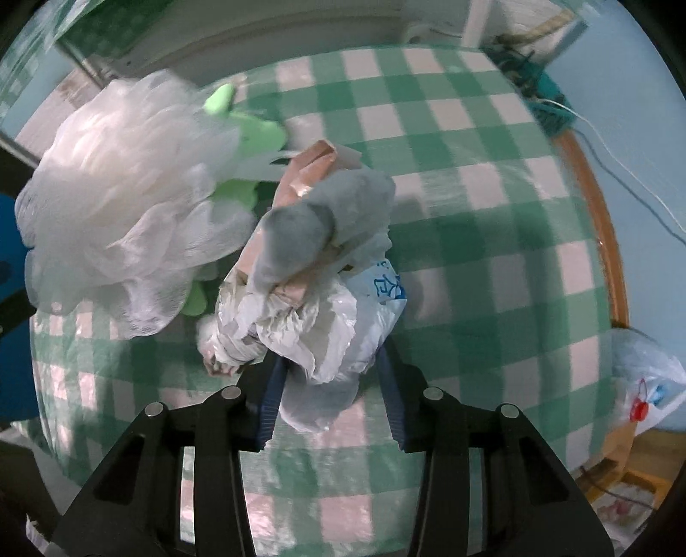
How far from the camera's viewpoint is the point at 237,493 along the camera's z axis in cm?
4.0

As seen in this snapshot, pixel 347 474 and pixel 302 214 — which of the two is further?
pixel 347 474

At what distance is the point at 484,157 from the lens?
0.515ft

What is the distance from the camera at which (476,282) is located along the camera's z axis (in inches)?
5.75

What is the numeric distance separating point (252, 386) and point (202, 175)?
9.3 cm

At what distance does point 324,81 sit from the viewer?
182mm

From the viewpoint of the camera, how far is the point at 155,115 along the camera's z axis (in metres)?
0.085

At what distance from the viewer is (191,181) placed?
10.2 cm

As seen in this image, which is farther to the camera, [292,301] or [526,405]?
[526,405]

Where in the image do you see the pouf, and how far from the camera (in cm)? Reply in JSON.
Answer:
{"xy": [120, 206], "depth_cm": 7.9}

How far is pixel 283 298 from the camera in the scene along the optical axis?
0.273 feet

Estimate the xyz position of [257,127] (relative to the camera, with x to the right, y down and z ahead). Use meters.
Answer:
(-0.061, -0.121, 0.184)

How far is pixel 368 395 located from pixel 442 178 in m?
0.149

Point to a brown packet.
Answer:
[313,167]

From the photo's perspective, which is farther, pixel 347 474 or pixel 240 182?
pixel 240 182

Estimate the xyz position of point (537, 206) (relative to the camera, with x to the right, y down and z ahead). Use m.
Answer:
(0.146, -0.050, 0.142)

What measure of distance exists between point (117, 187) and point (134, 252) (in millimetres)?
31

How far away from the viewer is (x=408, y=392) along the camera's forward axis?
0.075 m
